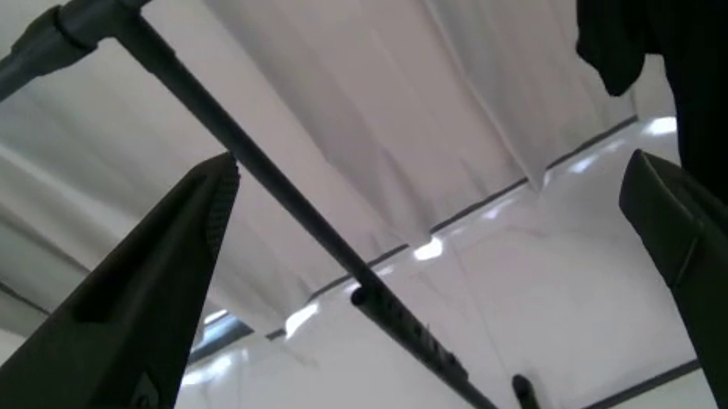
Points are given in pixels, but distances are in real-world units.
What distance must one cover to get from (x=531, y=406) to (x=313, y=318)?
740 millimetres

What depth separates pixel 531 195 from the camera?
1447mm

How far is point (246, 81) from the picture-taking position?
3.741ft

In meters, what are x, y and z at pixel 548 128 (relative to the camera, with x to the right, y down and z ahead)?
(0.532, -0.217, 1.397)

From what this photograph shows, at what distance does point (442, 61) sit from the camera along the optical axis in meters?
1.226

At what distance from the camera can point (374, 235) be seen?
1515 mm

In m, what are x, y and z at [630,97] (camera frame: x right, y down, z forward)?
(0.766, -0.306, 1.371)

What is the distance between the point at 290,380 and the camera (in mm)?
1502

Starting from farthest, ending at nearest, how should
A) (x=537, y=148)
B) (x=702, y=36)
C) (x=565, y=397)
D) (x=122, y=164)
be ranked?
(x=537, y=148) > (x=122, y=164) > (x=565, y=397) > (x=702, y=36)

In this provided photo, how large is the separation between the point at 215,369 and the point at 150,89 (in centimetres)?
96.9

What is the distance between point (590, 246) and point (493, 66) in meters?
0.526

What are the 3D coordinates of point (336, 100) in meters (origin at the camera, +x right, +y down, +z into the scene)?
(-0.064, -0.259, 1.240)

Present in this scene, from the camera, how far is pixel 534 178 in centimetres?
142.4

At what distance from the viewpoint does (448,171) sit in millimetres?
1449

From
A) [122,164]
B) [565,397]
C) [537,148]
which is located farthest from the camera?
[537,148]

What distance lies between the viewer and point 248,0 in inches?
40.99

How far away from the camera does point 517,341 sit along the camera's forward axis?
1210mm

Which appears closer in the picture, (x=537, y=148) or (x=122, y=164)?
(x=122, y=164)

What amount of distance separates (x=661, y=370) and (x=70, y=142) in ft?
4.506

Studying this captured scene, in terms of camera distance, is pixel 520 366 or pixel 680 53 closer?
pixel 680 53

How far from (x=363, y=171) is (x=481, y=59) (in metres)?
0.427

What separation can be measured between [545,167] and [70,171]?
123.4 centimetres

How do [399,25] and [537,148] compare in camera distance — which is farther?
[537,148]
